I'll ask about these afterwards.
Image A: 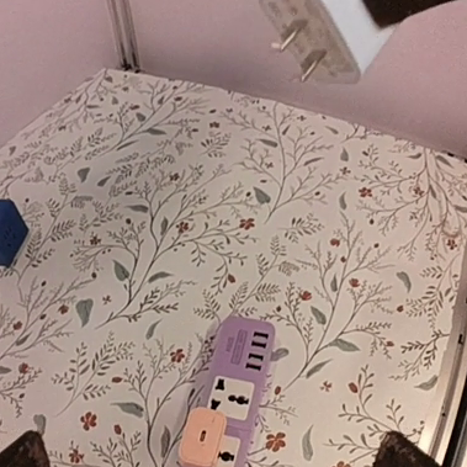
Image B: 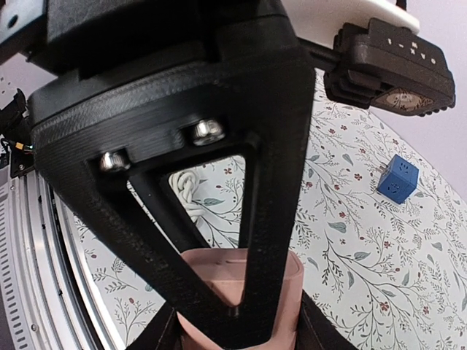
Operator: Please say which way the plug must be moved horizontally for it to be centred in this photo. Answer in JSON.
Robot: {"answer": "left"}
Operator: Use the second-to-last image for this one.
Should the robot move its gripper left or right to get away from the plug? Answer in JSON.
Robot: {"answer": "left"}
